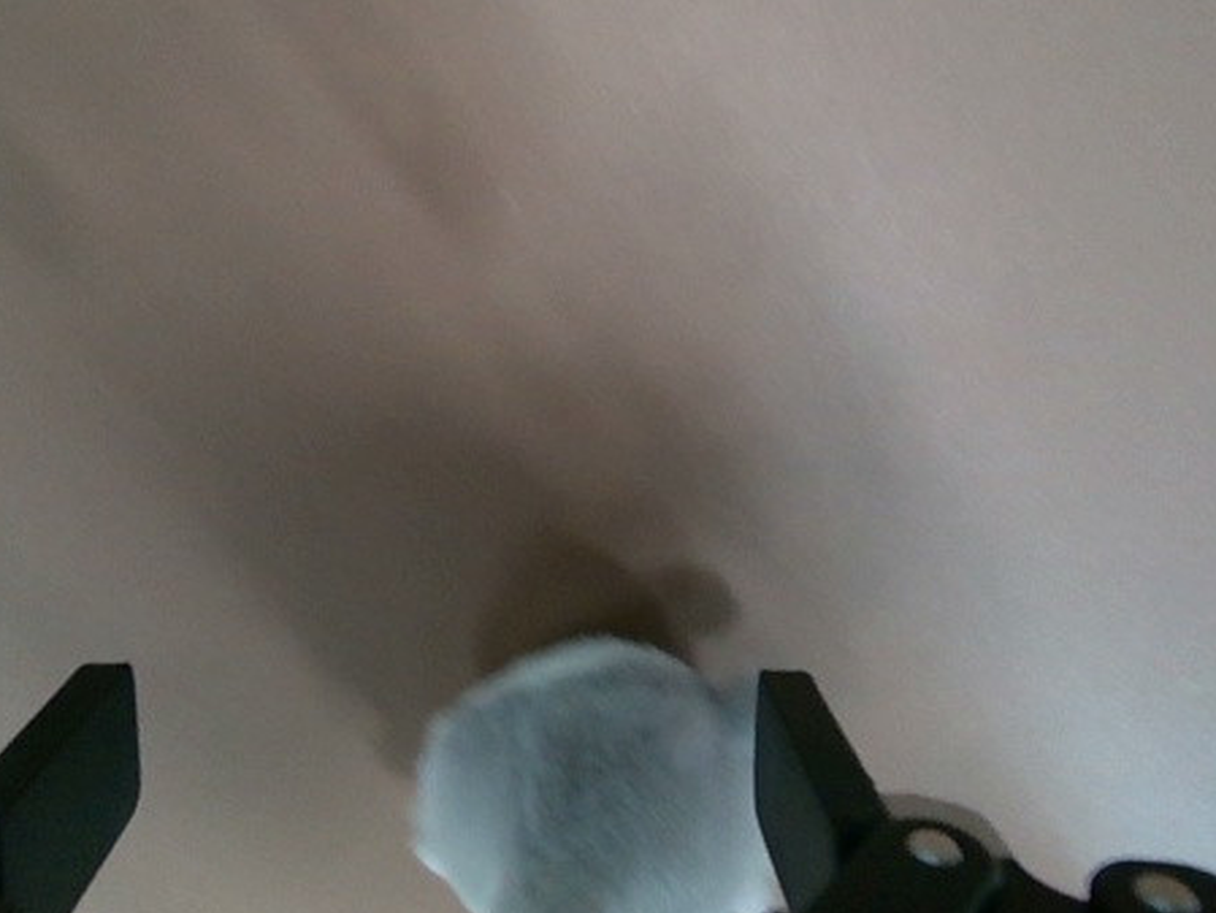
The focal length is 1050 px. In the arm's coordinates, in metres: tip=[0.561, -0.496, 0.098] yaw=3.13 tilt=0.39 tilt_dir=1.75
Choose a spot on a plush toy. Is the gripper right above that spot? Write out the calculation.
Plush toy: at (586, 778)
Where the gripper would land: (434, 402)
Offset right in the image ≈ 0.030 m
Offset up in the image ≈ -0.072 m
Image right, in the arm's axes = (cos(yaw), sin(yaw)) = (cos(3.13), sin(3.13)) = (-1.000, 0.012)
Image up, in the arm's axes = (-sin(yaw), cos(yaw)) = (-0.012, -1.000)
Move = offset right * image right + offset up * image up = 0.030 * (-1.000, 0.012) + (-0.072) * (-0.012, -1.000) = (-0.029, 0.072) m
Target = tip + move = (0.561, -0.496) + (-0.029, 0.072) = (0.532, -0.424) m
Length of the move = sqrt((-0.029)^2 + 0.072^2) = 0.078 m
Lined up (within 0.02 m)? 0.078 >= 0.02, so no
